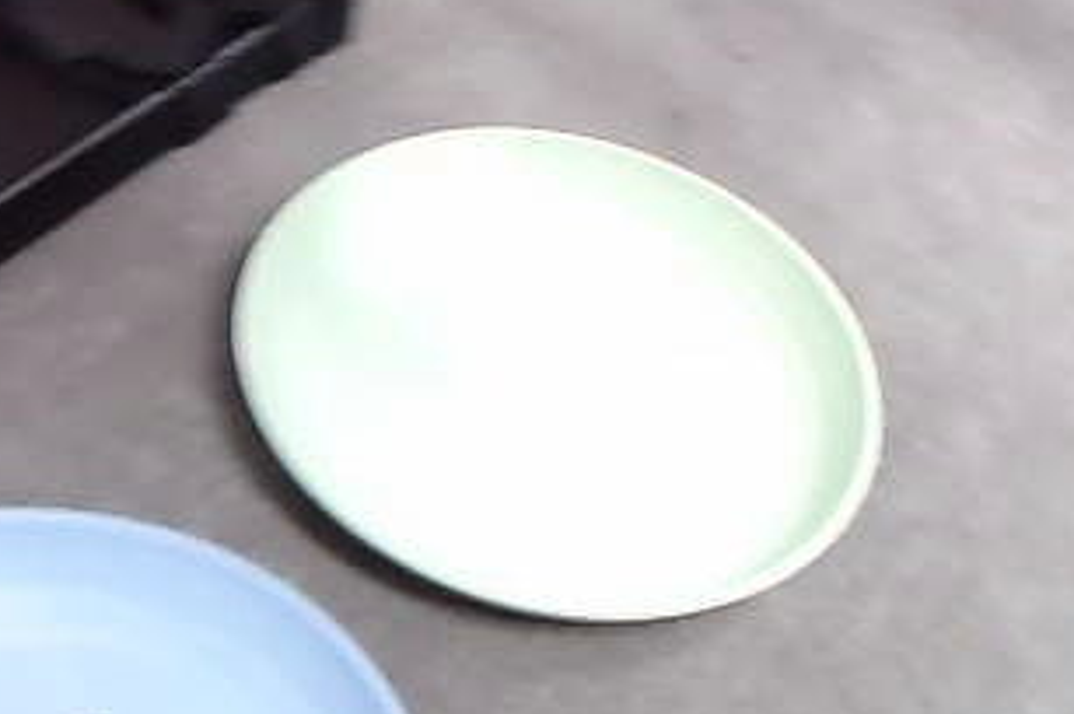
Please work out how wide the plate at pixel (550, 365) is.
20.5 centimetres wide.

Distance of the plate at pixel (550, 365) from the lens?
51.3 centimetres.

